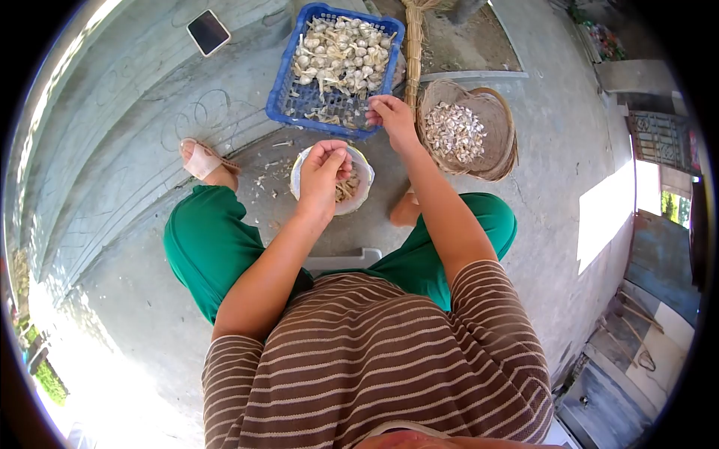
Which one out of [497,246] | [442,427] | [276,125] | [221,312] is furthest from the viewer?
[276,125]

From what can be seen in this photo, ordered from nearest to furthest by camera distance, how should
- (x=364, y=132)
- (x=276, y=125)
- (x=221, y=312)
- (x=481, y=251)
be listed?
(x=221, y=312), (x=481, y=251), (x=364, y=132), (x=276, y=125)

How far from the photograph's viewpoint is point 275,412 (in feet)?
0.52

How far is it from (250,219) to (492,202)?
760mm

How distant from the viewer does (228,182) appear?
585mm

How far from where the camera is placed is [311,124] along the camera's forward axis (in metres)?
0.48

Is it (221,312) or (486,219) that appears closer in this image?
(221,312)

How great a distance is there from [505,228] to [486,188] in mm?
638

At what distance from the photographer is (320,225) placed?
1.057ft

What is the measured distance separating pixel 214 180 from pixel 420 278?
602 millimetres

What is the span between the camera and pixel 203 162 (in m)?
0.52

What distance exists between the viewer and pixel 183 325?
892 mm

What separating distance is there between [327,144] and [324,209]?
0.347ft

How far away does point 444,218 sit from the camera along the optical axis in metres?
0.36

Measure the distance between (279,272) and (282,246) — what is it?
0.118 ft

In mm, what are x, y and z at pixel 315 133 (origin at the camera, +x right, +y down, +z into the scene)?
(-136, -350, 744)

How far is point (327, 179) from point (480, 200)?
291mm

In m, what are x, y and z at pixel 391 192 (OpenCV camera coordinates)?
(0.135, -0.152, 0.835)

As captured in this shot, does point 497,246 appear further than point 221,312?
Yes

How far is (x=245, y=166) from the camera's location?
0.73 metres

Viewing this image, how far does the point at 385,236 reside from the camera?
86.6cm

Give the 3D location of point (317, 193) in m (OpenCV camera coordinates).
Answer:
(-0.049, -0.055, 0.303)
